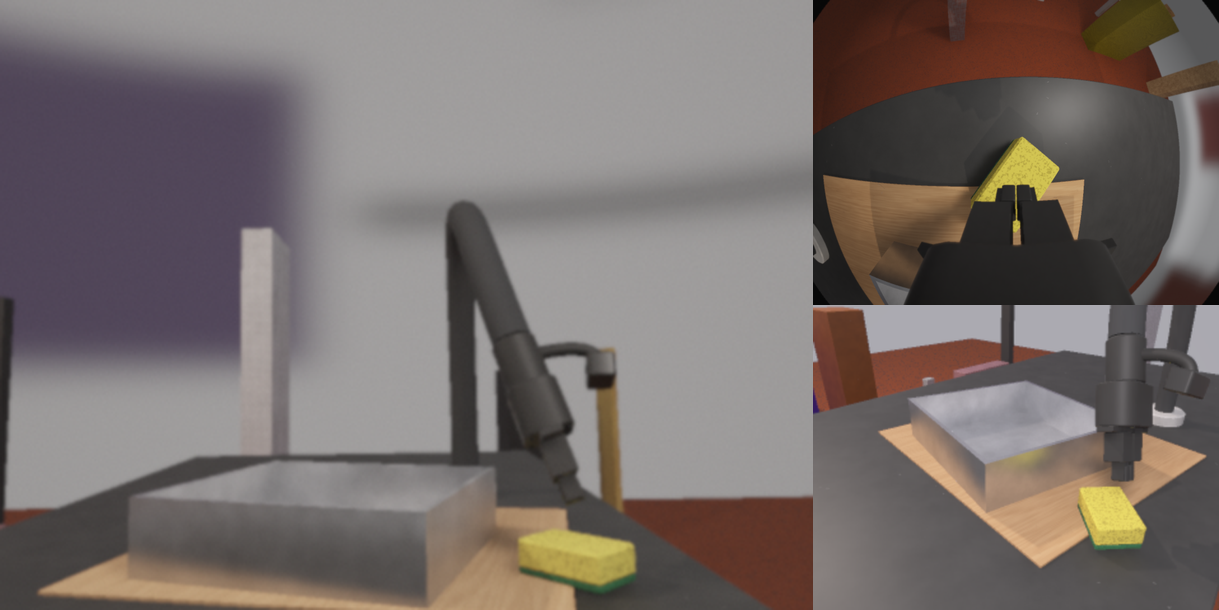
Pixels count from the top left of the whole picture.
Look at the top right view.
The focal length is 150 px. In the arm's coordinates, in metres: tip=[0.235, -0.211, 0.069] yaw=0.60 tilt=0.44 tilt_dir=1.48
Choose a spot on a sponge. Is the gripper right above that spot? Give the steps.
Sponge: pixel (1017, 171)
Spot straight below the gripper: (1006, 186)
Gap right in the picture ≈ 0.013 m
Gap up in the picture ≈ 0.013 m
Picture right, in the arm's axes = (cos(yaw), sin(yaw)) = (cos(0.60), sin(0.60)) = (0.825, 0.565)
Picture up, in the arm's axes = (-sin(yaw), cos(yaw)) = (-0.565, 0.825)
Move = gap right · picture right + gap up · picture up = 0.013 · (0.825, 0.565) + 0.013 · (-0.565, 0.825) = (0.003, 0.018) m
New position = tip + move = (0.235, -0.211) + (0.003, 0.018) = (0.238, -0.193) m
Length of the move = √(0.003² + 0.018²) = 0.018 m
Lined up (within 0.02 m)? 0.018 < 0.02, so yes
